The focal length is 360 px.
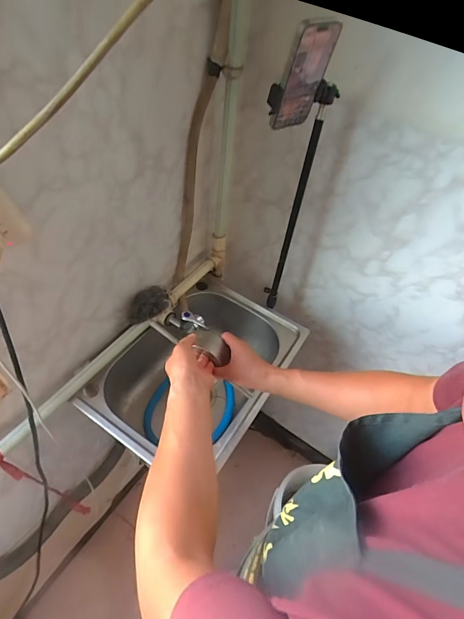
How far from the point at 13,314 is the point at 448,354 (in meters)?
0.912

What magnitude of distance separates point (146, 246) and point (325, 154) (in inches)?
15.57

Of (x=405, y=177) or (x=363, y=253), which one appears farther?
(x=363, y=253)

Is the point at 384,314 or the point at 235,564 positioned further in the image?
the point at 235,564

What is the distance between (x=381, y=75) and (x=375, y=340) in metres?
0.600

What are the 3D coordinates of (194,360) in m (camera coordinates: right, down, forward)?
(-0.057, 0.078, 0.545)

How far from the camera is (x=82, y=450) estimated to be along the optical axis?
952 mm

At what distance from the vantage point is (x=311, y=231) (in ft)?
2.774

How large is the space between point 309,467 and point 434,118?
101.7 centimetres

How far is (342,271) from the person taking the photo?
86.5 centimetres

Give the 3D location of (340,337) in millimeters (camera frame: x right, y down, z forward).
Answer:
(305, 80, 1009)

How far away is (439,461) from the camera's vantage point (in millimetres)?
284

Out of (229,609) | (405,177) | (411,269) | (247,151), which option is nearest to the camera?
(229,609)

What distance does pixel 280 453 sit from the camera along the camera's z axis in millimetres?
1403

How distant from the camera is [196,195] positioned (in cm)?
84.8

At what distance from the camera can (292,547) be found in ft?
1.019

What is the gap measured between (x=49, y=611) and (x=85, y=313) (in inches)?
42.41

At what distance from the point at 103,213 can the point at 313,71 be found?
0.381 meters

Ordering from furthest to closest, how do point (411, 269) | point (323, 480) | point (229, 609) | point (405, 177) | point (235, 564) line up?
point (235, 564), point (411, 269), point (405, 177), point (323, 480), point (229, 609)

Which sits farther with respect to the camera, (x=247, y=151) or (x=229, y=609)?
(x=247, y=151)

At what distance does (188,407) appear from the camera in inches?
19.11

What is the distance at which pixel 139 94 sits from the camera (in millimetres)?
586

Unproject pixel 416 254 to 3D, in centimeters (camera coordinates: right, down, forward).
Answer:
(37.4, -11.1, 72.5)
